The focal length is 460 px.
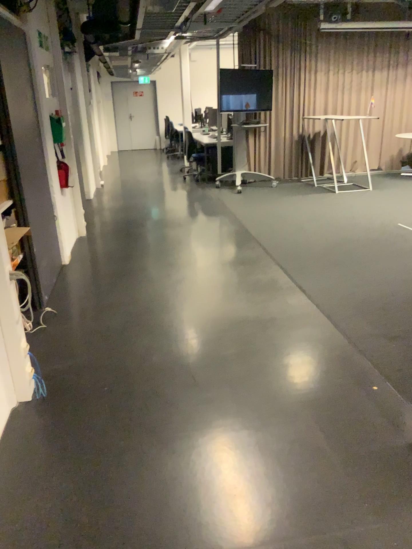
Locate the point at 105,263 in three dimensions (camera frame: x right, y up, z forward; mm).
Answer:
(-965, 45, 4426)

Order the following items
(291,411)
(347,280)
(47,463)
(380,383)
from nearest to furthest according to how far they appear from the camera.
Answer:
(47,463)
(291,411)
(380,383)
(347,280)

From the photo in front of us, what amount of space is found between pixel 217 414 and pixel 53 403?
0.86 meters

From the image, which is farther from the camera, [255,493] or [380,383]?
[380,383]

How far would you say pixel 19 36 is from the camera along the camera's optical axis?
3252 mm

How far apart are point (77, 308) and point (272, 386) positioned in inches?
66.8

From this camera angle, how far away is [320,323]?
314 cm

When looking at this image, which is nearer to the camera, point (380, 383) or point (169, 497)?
point (169, 497)

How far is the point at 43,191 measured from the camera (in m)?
3.78

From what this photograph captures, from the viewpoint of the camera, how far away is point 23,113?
3.31 m

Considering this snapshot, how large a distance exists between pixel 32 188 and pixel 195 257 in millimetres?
1668

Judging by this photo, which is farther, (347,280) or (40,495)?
(347,280)

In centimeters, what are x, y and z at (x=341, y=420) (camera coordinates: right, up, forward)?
(65, -73, 220)

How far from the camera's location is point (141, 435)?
2150 millimetres

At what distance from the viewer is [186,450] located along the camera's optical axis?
2045 mm

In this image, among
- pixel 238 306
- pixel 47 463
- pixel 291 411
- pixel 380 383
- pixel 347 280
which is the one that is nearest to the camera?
pixel 47 463

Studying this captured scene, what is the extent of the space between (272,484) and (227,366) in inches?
35.2

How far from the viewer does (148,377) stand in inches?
102

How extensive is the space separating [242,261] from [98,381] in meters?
2.14

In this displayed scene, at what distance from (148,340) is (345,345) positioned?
125cm

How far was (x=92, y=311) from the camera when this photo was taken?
3.44 meters

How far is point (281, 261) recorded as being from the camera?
171 inches

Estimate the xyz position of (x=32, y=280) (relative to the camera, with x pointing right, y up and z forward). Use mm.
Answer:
(-1084, -78, 2875)
